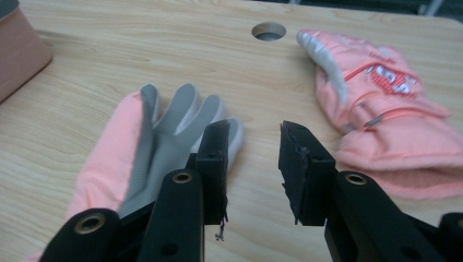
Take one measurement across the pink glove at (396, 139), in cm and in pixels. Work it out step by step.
Real span ≈ 15.5 cm
Opposite edges: (364, 40), (416, 198)
Span in the image = √((416 - 364)² + (198 - 40)²) = 166 px
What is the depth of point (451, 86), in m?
0.25
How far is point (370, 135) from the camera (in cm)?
17.7
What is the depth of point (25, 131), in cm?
26.2
